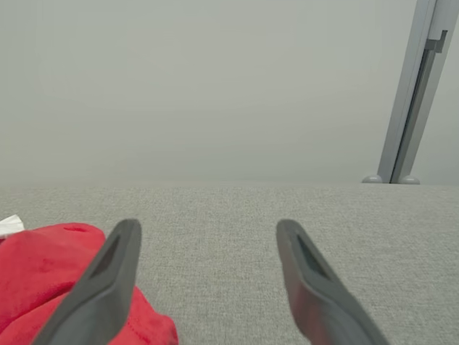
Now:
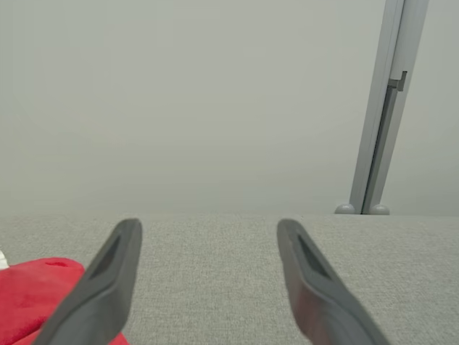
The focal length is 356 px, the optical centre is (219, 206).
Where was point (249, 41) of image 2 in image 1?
out of view
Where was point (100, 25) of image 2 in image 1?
out of view
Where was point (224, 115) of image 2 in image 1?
[247, 79]
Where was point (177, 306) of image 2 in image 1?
[204, 275]
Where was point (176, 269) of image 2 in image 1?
[201, 236]
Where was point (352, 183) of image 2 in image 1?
[380, 153]
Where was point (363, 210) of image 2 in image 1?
[392, 180]
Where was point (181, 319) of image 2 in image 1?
[209, 289]
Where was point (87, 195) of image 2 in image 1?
[104, 165]
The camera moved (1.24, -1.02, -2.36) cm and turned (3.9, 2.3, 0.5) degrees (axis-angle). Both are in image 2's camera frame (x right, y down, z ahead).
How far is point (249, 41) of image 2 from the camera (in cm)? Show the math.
Same point in image 1: out of view, so can't triangulate
Depth by eye ≈ 59.6 cm
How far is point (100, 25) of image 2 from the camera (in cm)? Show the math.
Same point in image 1: out of view, so can't triangulate
Depth by eye ≈ 59.6 cm
